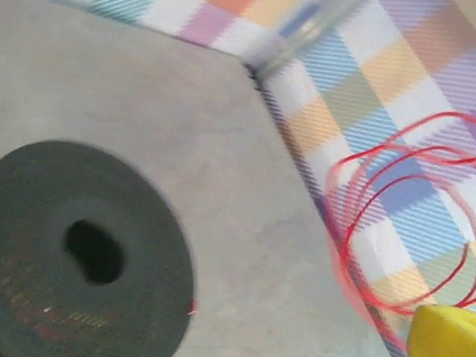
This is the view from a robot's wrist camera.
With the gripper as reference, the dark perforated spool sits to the left.
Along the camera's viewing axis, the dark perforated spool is thirty-two centimetres out.
